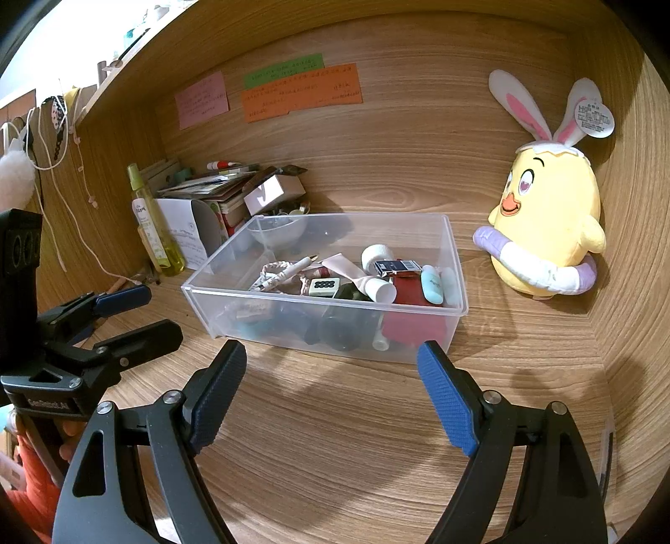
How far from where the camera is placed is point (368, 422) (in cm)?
17.6

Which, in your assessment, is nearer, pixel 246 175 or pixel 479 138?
pixel 479 138

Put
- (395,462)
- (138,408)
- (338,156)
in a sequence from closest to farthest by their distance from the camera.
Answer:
(138,408) < (395,462) < (338,156)

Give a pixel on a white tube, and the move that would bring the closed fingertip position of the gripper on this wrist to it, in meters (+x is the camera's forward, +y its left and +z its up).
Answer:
[373, 285], offset (0.091, -0.035, 0.030)

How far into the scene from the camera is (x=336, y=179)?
0.389 metres

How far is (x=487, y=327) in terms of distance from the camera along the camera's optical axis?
22.6 centimetres

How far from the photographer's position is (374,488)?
13.1 centimetres

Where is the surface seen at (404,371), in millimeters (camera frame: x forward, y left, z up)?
(208, -64, -82)

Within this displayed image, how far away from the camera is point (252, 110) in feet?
1.166

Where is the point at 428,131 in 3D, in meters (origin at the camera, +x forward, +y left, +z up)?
(0.293, -0.133, 0.199)

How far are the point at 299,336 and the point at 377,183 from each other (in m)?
0.261

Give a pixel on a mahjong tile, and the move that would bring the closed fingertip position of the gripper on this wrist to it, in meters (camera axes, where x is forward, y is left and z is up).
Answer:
(323, 286), offset (0.160, 0.010, 0.027)

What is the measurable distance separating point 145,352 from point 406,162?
368mm

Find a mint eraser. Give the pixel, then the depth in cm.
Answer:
(431, 285), 24.1 cm

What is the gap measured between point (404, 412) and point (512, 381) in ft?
0.335

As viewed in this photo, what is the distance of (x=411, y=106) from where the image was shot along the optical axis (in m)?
0.281

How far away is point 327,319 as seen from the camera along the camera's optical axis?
0.200m

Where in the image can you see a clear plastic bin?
[454, 260]

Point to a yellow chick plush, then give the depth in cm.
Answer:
[545,234], 17.6 cm

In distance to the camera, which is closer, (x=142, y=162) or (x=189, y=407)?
(x=189, y=407)

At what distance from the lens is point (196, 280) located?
244 mm
